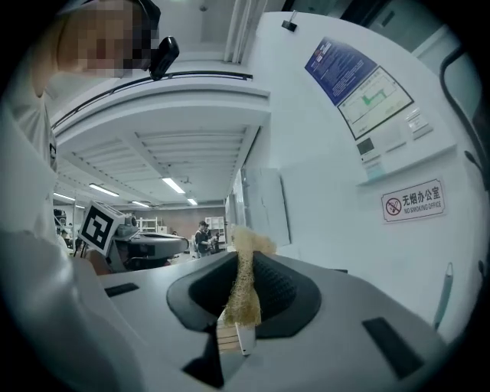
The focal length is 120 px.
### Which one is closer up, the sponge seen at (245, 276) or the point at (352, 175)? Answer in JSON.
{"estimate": "sponge seen at (245, 276)"}

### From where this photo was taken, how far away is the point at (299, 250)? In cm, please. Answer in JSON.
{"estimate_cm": 78.4}

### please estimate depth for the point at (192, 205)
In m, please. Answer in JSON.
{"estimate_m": 5.382}

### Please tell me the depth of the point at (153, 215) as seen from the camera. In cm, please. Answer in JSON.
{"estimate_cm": 488.9}

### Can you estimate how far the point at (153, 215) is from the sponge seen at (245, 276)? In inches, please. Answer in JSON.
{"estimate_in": 265.2}

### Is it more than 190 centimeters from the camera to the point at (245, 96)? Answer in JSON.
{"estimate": false}

